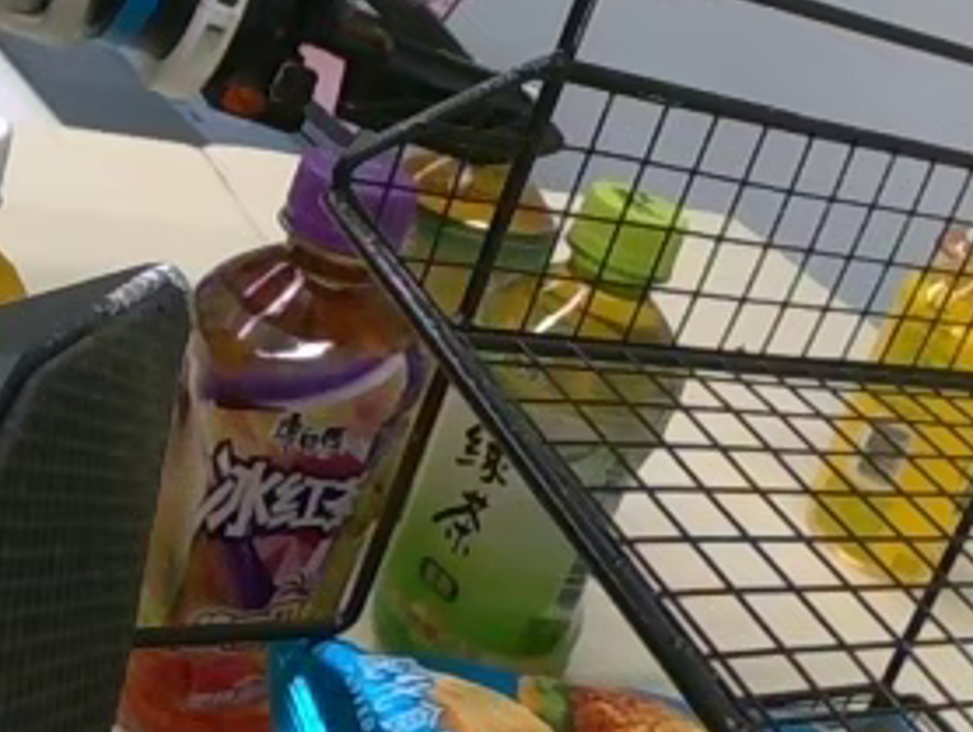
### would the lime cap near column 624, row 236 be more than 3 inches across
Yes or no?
no

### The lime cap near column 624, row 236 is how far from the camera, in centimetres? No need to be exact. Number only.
36

